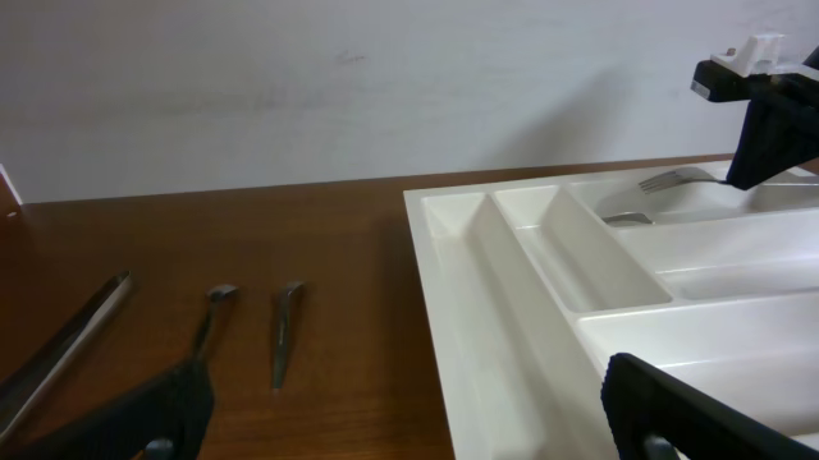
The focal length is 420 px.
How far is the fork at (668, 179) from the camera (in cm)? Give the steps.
True span ≈ 8.2 cm
Endpoints: (639, 184), (711, 174)
Apparent span = √((711 − 639)² + (184 − 174)²) = 73 px
Distance from the camera = focal length × true span ÷ apparent span = 420 × 8.2 ÷ 73 = 47.2 cm
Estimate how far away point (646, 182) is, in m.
0.458
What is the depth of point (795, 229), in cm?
37.5
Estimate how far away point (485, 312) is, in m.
0.364
